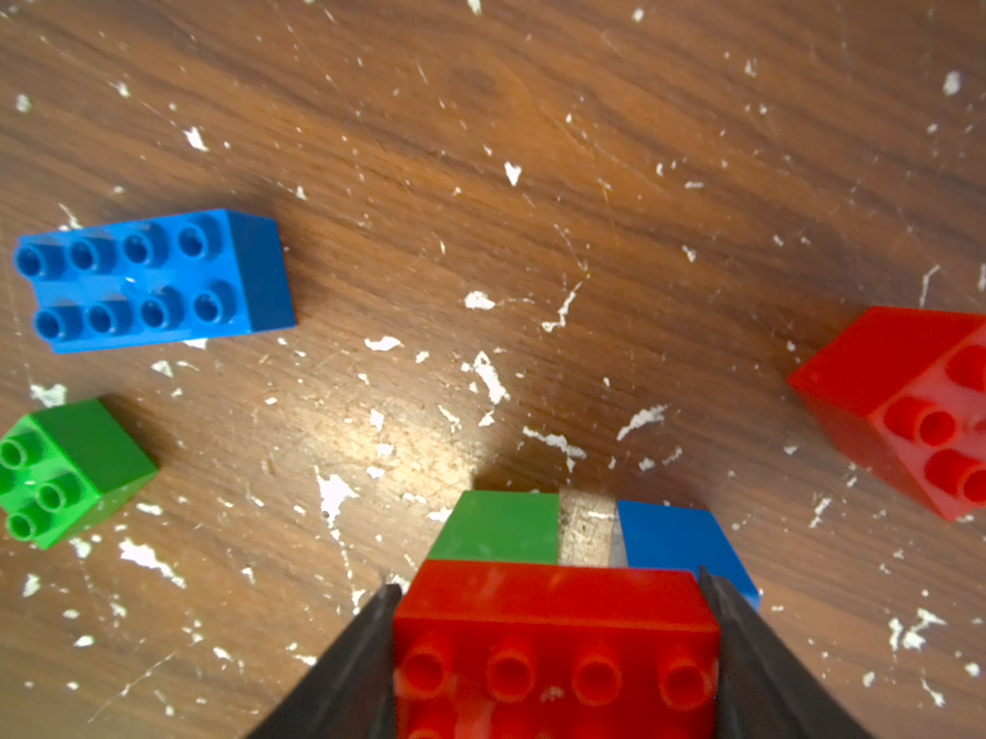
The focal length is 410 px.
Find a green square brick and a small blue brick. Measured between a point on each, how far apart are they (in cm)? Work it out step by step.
Green square brick: pixel (502, 527), depth ≈ 11.3 cm
Small blue brick: pixel (177, 278), depth ≈ 11.4 cm
Gap in the image plane ≈ 11.0 cm
Depth gap = 11.4 - 11.3 = 0.1 cm
Straight-line distance = √(gap in the image plane² + depth gap²) = √(11.0² + 0.1²) = 11.0 cm
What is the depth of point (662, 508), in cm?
13.5
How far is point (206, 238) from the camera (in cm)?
10.8
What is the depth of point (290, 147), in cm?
12.4
